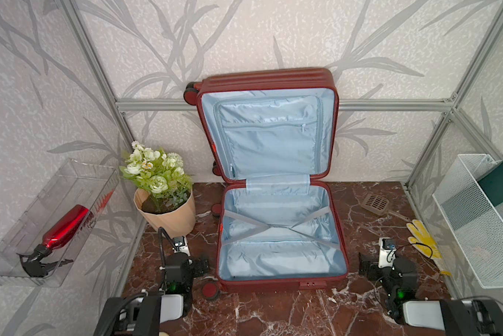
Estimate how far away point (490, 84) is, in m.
0.833
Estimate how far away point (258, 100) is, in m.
0.807
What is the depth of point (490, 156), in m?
0.789
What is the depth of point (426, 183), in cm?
116.8
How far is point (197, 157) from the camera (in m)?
1.159
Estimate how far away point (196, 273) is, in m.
0.862
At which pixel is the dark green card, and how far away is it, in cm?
(501, 183), 74.4 cm
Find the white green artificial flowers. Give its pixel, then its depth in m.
(174, 186), 0.966 m
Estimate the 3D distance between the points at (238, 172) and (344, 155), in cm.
46.2
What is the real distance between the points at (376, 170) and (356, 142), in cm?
19.9
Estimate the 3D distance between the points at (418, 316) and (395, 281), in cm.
11.9
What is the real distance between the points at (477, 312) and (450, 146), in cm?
71.9
